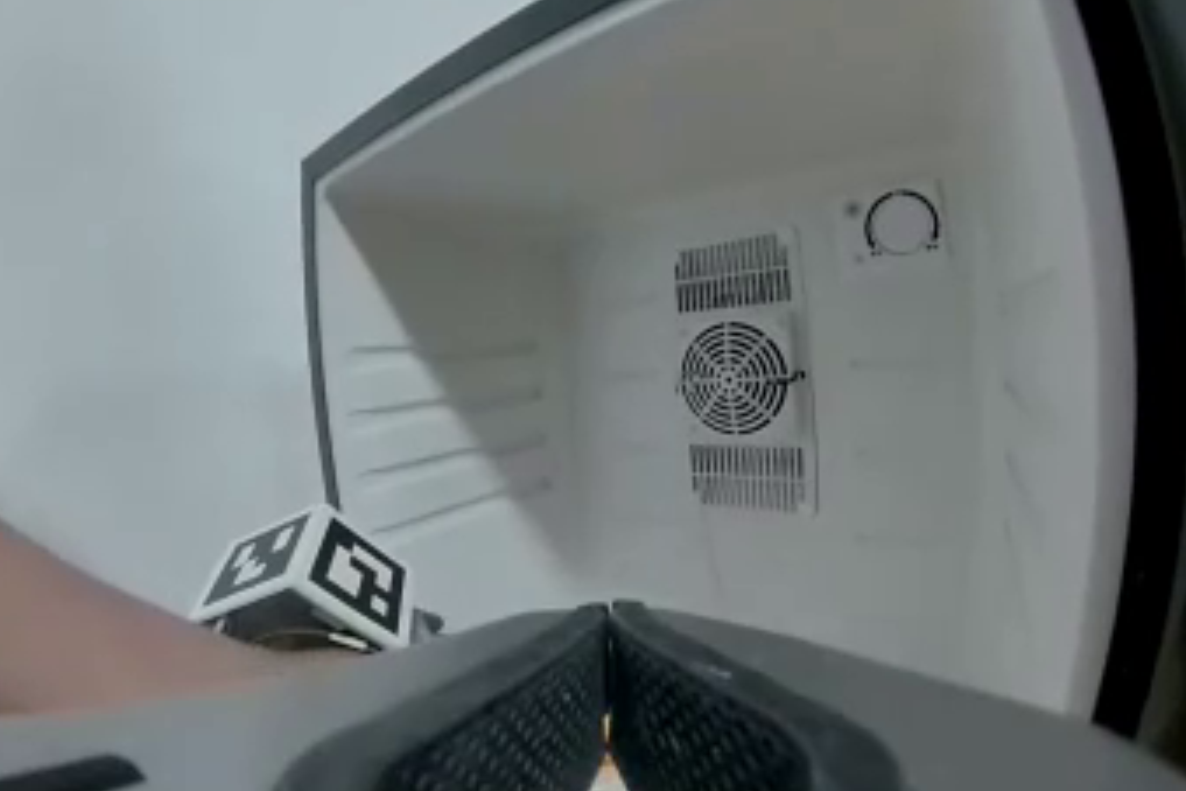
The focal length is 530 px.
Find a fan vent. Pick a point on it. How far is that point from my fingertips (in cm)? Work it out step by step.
Where the fingertips would meet: at (587, 583), depth ≈ 10.7 cm
Fan vent: at (736, 376), depth ≈ 35.3 cm
Ahead = object depth - fingertip depth = 35.3 - 10.7 = 24.6 cm
Right of the fingertips ≈ 8.6 cm
Down from the fingertips ≈ -2.5 cm
Distance = √(ahead² + right² + down²) = √(24.6² + 8.6² + (-2.5)²) = 26.2 cm
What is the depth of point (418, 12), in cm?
73.3
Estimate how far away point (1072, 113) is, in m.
0.099
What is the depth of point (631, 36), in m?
0.170
